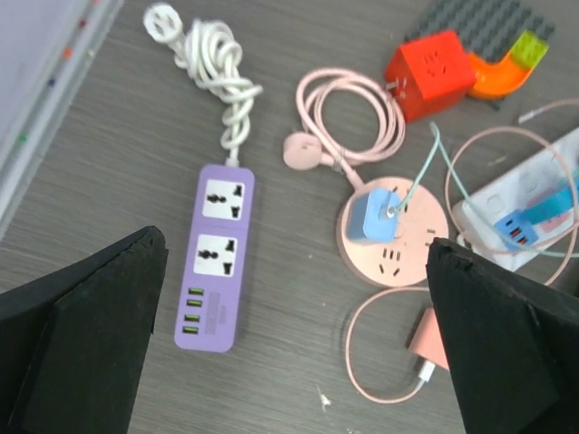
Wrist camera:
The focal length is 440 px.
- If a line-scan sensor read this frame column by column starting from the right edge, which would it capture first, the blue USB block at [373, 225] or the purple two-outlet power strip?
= the blue USB block
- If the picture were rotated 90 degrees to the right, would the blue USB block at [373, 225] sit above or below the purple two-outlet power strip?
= below
